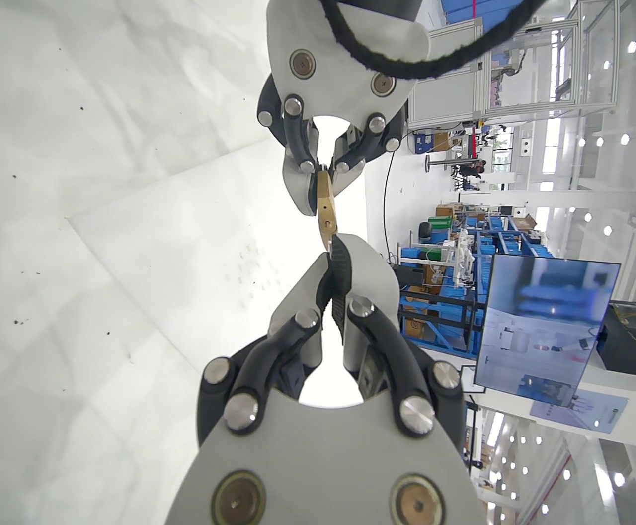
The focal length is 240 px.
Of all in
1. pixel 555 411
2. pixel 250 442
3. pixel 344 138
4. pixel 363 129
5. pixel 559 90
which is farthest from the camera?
pixel 555 411

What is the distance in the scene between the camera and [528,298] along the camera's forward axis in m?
1.78

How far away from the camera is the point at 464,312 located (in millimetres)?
2186

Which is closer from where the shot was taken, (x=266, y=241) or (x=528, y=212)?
(x=266, y=241)

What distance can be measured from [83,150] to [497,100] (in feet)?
11.91

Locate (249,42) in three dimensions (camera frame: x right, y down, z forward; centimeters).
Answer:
(-7.8, -22.0, 23.3)

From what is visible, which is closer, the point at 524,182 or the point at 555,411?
the point at 555,411

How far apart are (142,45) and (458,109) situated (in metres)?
3.31

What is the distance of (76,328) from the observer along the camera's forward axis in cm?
14.5

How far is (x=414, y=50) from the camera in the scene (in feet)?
0.32

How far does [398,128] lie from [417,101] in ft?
11.13

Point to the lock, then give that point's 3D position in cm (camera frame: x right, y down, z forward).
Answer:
[327, 211], at (0.3, -2.4, 13.9)

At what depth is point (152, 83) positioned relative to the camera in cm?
16.7

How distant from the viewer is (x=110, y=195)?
0.507 ft

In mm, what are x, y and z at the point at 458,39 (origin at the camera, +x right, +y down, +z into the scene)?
(1491, -2355, 2440)

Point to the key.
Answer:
[327, 245]

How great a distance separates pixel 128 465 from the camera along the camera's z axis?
17.4cm

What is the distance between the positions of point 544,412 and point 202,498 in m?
4.09

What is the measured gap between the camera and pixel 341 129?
0.39 metres
